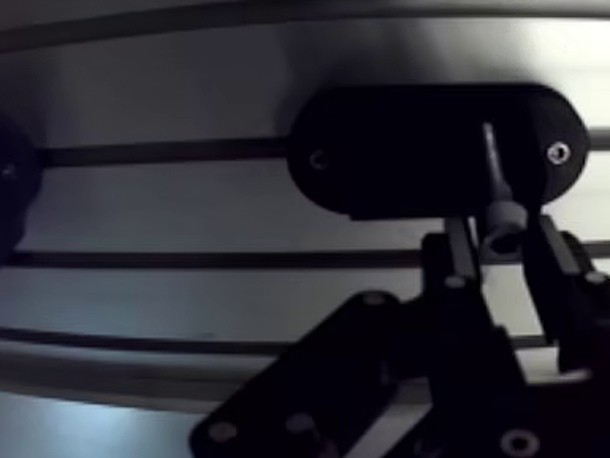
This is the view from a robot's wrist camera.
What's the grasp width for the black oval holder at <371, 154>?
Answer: 4.5 cm
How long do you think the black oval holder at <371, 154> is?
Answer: 10.4 cm
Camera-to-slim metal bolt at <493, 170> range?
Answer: 18.4 cm
